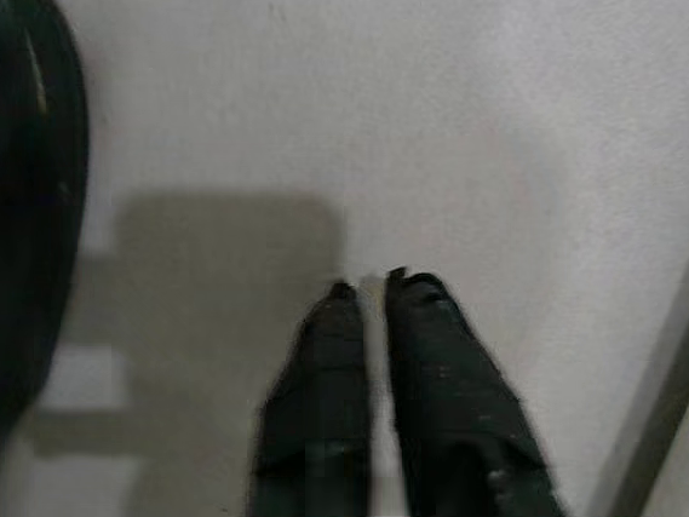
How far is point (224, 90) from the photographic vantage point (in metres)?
0.098

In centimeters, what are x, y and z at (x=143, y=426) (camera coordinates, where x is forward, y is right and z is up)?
(11.5, -4.7, -4.0)

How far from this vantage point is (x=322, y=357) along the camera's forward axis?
0.068m

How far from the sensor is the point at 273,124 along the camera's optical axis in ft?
0.334

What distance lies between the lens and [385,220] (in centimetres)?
11.0

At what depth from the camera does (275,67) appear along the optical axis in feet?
0.323

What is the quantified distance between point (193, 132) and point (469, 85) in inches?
2.34

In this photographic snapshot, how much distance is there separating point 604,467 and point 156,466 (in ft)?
0.399

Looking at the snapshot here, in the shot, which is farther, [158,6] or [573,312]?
[573,312]

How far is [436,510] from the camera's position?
6.4 centimetres

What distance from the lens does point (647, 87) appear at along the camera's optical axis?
0.367 ft

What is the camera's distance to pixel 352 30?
99 mm

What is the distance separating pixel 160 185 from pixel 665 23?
0.116m

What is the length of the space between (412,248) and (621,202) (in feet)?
0.176

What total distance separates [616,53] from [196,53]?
0.298 feet

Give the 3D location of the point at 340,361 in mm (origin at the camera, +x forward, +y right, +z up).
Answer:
(68, -1, -14)

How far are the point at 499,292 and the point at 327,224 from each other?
4.6 cm

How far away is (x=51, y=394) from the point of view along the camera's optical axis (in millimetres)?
110

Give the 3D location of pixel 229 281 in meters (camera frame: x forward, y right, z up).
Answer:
(0.108, -0.025, -0.005)

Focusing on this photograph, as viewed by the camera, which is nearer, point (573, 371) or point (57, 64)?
point (57, 64)
